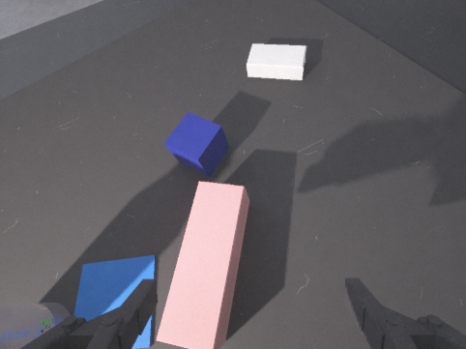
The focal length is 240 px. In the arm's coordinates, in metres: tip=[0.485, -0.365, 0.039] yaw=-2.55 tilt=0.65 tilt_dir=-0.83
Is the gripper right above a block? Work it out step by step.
Block: pixel (206, 270)
Going straight down, the gripper lands at: (260, 288)
Error right in the picture ≈ -0.031 m
Error up in the picture ≈ 0.011 m
Picture right, in the arm's axes = (cos(yaw), sin(yaw)) = (cos(-2.55), sin(-2.55)) = (-0.830, -0.558)
Picture up, in the arm's axes = (-sin(yaw), cos(yaw)) = (0.558, -0.830)
Move = error right × picture right + error up × picture up = -0.031 × (-0.830, -0.558) + 0.011 × (0.558, -0.830) = (0.032, 0.008) m
Target = tip + move = (0.485, -0.365) + (0.032, 0.008) = (0.517, -0.357) m
Distance to move = √(0.032² + 0.008²) = 0.033 m
Lined up (within 0.02 m)? 0.033 ≥ 0.02, so no
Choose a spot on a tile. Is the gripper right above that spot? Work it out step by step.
Tile: pixel (113, 288)
Going straight down, the gripper lands at: (260, 288)
Error right in the picture ≈ -0.112 m
Error up in the picture ≈ 0.000 m
Picture right, in the arm's axes = (cos(yaw), sin(yaw)) = (cos(-2.55), sin(-2.55)) = (-0.830, -0.558)
Picture up, in the arm's axes = (-sin(yaw), cos(yaw)) = (0.558, -0.830)
Move = error right × picture right + error up × picture up = -0.112 × (-0.830, -0.558) + 0.000 × (0.558, -0.830) = (0.093, 0.062) m
Target = tip + move = (0.485, -0.365) + (0.093, 0.062) = (0.578, -0.303) m
Distance to move = √(0.093² + 0.062²) = 0.112 m
Lined up (within 0.02 m)? 0.112 ≥ 0.02, so no
